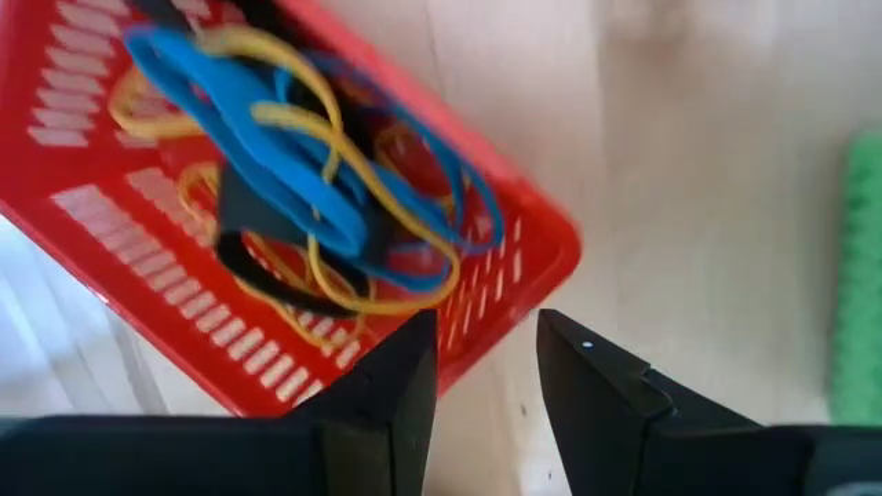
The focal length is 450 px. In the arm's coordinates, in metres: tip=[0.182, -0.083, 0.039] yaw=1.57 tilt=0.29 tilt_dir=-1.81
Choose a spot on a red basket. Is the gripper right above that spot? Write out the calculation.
Red basket: at (524, 262)
Spot straight below the gripper: (486, 330)
Error right in the image ≈ 0.007 m
Error up in the image ≈ 0.016 m
Image right, in the arm's axes = (cos(yaw), sin(yaw)) = (cos(1.57), sin(1.57)) = (0.001, 1.000)
Image up, in the arm's axes = (-sin(yaw), cos(yaw)) = (-1.000, 0.001)
Move = error right × image right + error up × image up = 0.007 × (0.001, 1.000) + 0.016 × (-1.000, 0.001) = (-0.016, 0.007) m
Target = tip + move = (0.182, -0.083) + (-0.016, 0.007) = (0.166, -0.076) m
Distance to move = √((-0.016)² + 0.007²) = 0.017 m
Lined up (within 0.02 m)? 0.017 < 0.02, so yes
